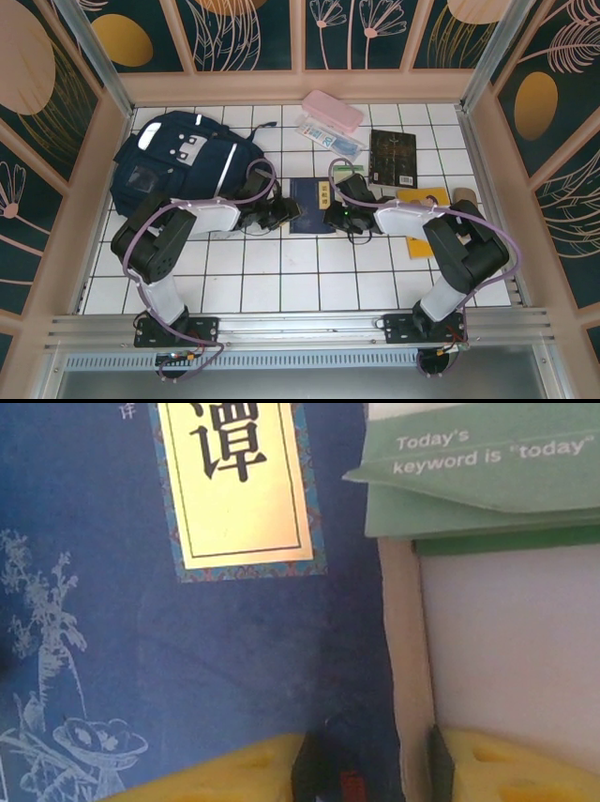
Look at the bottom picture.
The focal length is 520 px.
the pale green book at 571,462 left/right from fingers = Right: 2.6 cm.
